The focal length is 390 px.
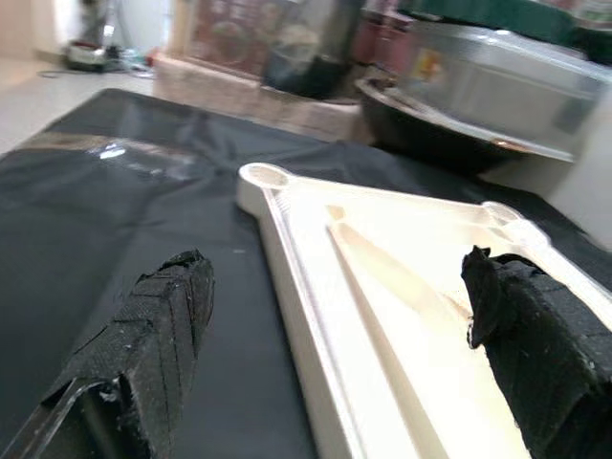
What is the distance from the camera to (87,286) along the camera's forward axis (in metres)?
0.261

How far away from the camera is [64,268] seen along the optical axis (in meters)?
0.269

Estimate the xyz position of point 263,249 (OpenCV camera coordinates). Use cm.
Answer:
(-3.9, 2.0, 35.5)

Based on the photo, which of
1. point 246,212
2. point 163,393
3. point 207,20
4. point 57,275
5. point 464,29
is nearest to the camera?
point 163,393

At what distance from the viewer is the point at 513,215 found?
49.2cm

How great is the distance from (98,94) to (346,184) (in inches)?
14.96

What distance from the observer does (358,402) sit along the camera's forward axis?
20.4 cm

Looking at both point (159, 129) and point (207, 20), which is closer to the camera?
point (159, 129)

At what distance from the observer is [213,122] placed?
1.931 ft

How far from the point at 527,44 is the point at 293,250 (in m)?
0.526

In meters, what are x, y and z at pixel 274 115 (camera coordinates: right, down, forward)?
(-0.077, -0.271, 0.944)

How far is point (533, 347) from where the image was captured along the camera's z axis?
0.075 metres

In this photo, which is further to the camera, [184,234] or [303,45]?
[303,45]

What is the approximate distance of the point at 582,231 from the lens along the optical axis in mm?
626

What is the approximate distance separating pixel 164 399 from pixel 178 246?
0.261 metres

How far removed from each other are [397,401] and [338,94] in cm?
87.9

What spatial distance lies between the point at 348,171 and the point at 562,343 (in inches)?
19.85

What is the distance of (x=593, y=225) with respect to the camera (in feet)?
2.116

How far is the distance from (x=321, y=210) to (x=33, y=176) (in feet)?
0.852

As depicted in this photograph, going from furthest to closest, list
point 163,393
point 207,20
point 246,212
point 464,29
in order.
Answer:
1. point 207,20
2. point 464,29
3. point 246,212
4. point 163,393

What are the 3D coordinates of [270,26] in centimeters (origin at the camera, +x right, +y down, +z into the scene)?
(-8.2, -45.2, 87.3)

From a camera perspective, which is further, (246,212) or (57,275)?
(246,212)

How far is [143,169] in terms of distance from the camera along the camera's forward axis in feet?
1.334
